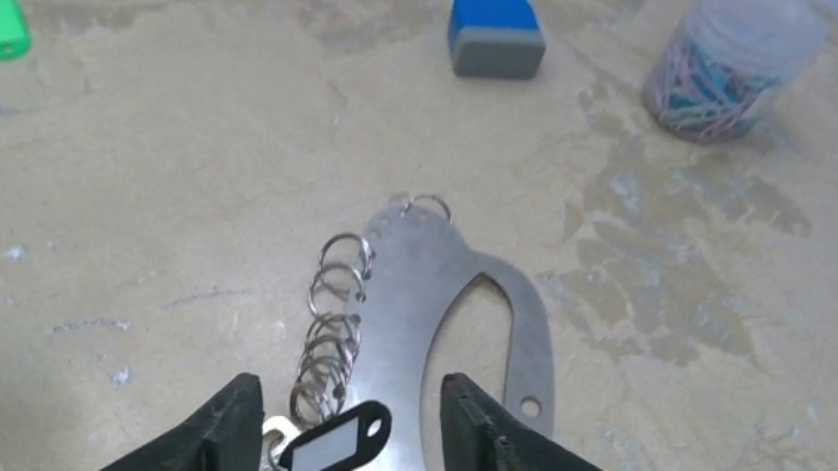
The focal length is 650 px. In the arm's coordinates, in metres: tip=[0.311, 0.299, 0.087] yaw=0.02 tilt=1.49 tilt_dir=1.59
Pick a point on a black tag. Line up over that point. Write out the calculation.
Black tag: pixel (339, 446)
Spot straight below the gripper: (338, 466)
Error right in the picture ≈ 0.001 m
Error up in the picture ≈ 0.007 m
Picture right, in the arm's axes = (cos(yaw), sin(yaw)) = (cos(0.02), sin(0.02)) = (1.000, 0.020)
Picture up, in the arm's axes = (-sin(yaw), cos(yaw)) = (-0.020, 1.000)
Move = error right · picture right + error up · picture up = 0.001 · (1.000, 0.020) + 0.007 · (-0.020, 1.000) = (0.001, 0.007) m
Target = tip + move = (0.311, 0.299) + (0.001, 0.007) = (0.312, 0.306) m
Length of the move = √(0.001² + 0.007²) = 0.007 m
Lined up to begin with (within 0.02 m)? 0.007 < 0.02, so yes
